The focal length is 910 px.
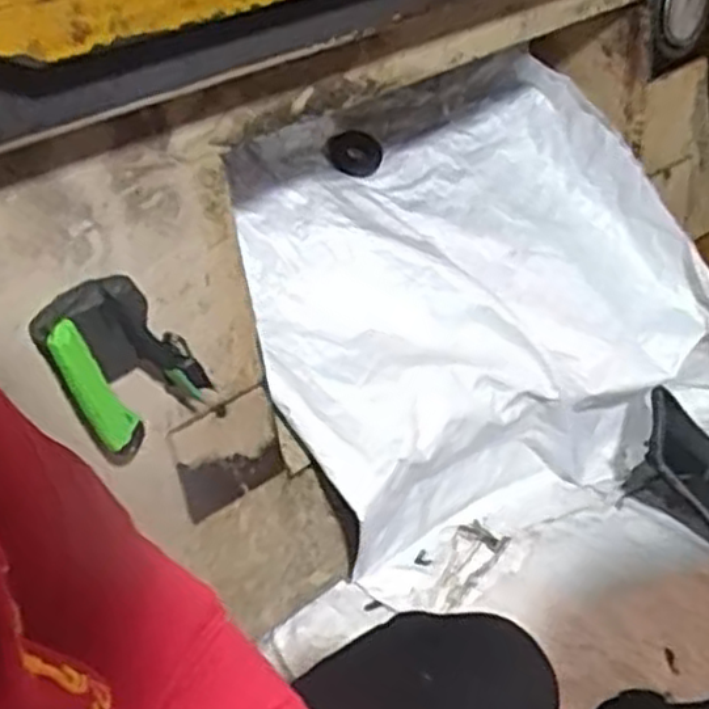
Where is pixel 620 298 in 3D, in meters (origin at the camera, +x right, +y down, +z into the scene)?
(0.368, -0.078, 1.253)

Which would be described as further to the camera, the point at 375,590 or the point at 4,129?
the point at 375,590

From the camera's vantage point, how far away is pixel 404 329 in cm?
110.9

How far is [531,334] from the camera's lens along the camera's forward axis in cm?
115.5

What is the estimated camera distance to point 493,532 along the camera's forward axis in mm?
1213

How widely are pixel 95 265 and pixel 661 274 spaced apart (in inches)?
31.85

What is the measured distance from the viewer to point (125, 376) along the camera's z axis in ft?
2.775

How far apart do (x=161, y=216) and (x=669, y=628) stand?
2.432 ft

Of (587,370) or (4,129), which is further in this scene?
(587,370)

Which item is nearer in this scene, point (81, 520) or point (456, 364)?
point (81, 520)

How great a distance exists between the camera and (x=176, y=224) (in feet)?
2.690

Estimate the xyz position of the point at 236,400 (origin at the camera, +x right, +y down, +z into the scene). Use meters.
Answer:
(-0.119, 0.046, 0.924)

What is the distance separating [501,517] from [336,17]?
72.3cm

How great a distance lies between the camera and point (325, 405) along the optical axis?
3.398ft

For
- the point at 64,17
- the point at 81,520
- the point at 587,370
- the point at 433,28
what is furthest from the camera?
the point at 587,370

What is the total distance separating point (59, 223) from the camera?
752 mm

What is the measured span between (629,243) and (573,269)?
0.110m

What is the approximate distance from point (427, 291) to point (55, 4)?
0.621 meters

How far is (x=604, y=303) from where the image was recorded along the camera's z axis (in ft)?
4.038

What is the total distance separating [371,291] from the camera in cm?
110.9

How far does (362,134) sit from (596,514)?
2.011 ft

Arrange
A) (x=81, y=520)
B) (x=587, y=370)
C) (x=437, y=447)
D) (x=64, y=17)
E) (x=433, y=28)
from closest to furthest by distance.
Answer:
(x=81, y=520) → (x=64, y=17) → (x=433, y=28) → (x=437, y=447) → (x=587, y=370)

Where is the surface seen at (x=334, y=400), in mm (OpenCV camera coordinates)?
(-22, 52, 1043)
